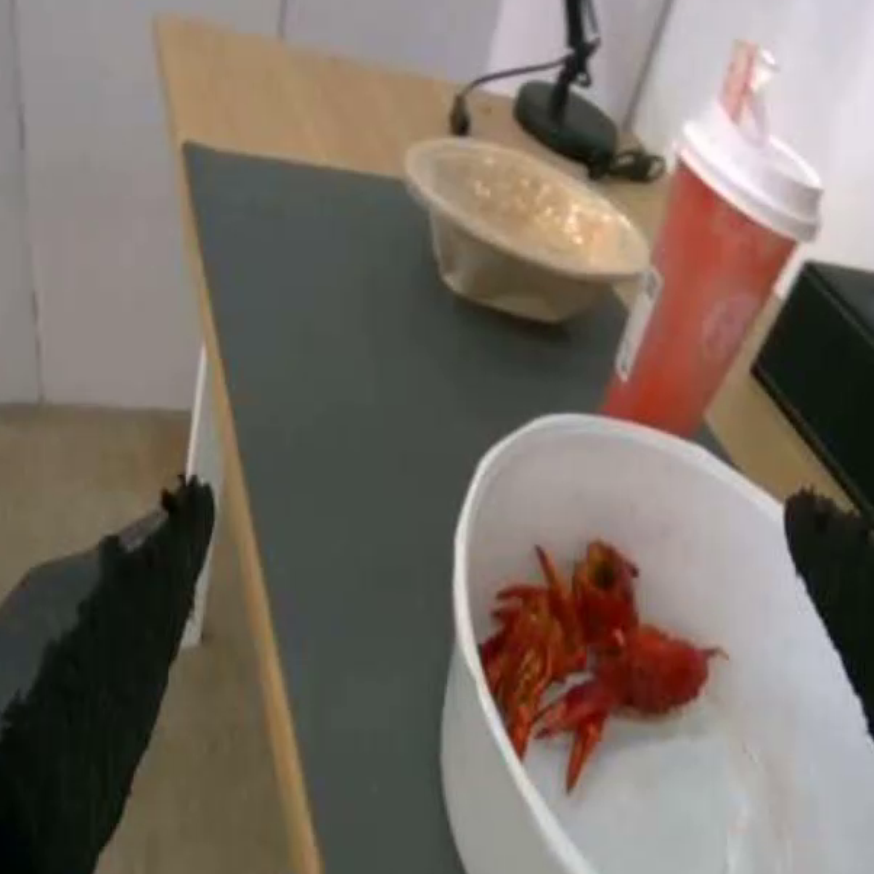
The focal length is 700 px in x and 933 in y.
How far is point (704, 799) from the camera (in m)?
0.363
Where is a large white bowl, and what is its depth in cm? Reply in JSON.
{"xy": [739, 831], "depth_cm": 35.3}
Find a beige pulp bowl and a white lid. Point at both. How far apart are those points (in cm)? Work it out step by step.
Beige pulp bowl: pixel (546, 272), depth: about 54.0 cm
White lid: pixel (764, 177), depth: about 36.1 cm
Offset in the image plane: about 8.8 cm
Depth offset = 54.0 - 36.1 = 17.9 cm
Straight-line distance = sqrt(offset in the image plane^2 + depth offset^2) = sqrt(8.8^2 + 17.9^2) = 19.9 cm
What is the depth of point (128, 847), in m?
1.003
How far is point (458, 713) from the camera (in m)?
0.283
